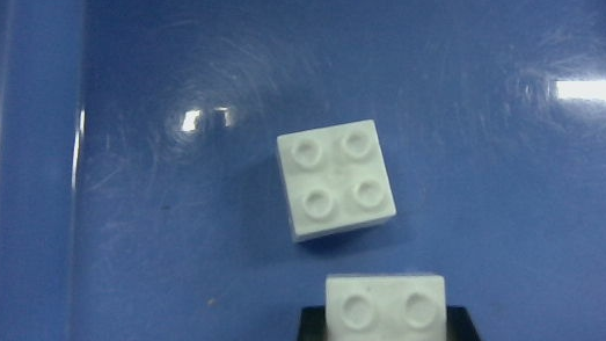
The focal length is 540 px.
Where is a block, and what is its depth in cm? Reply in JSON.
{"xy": [333, 166], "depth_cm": 16.9}
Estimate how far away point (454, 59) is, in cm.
20.8
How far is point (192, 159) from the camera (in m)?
0.184
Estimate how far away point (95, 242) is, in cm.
17.2
